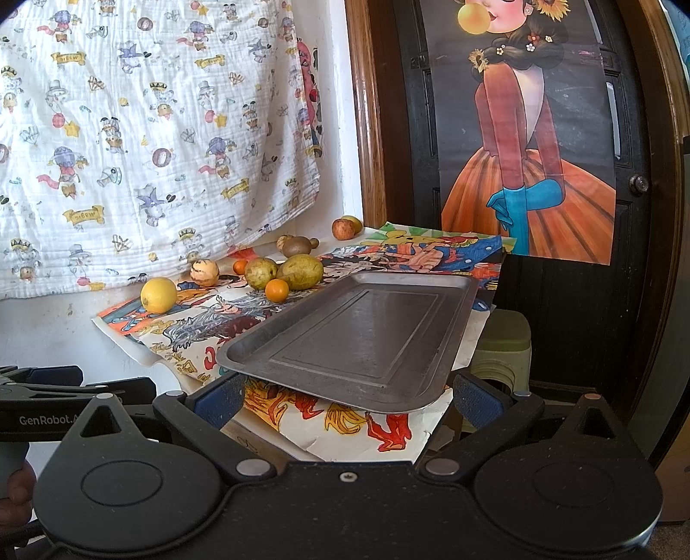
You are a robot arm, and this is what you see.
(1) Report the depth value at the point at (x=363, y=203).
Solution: 0.921 meters.
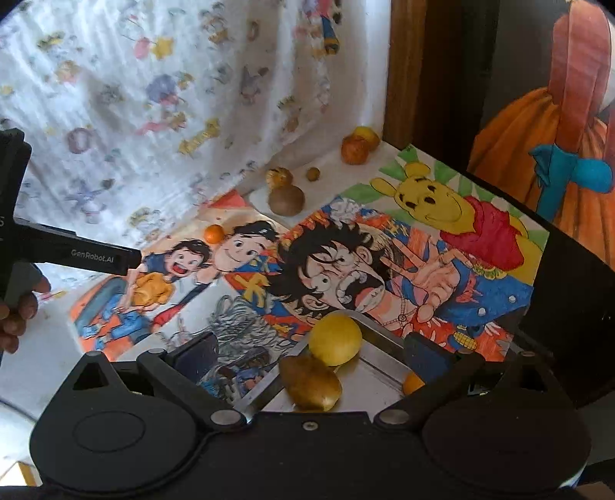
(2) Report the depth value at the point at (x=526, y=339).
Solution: 0.863 meters.
